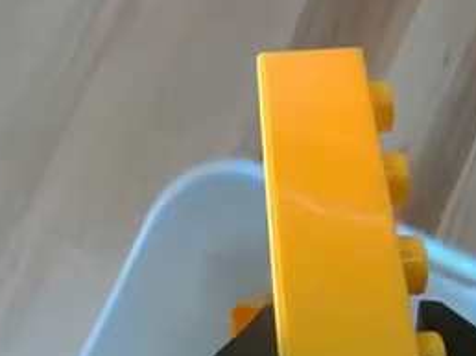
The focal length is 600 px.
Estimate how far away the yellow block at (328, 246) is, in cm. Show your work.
Actual size: about 1.9 cm
Endpoints: (271, 253), (398, 239)
Size in the image = sqrt((398 - 271)^2 + (253 - 239)^2) = 128 px
Depth = focal length * actual size / size in the image = 600 * 1.9 / 128 = 8.9 cm
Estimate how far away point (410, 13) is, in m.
0.25
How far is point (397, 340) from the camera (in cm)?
8.3
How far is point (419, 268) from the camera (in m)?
0.09
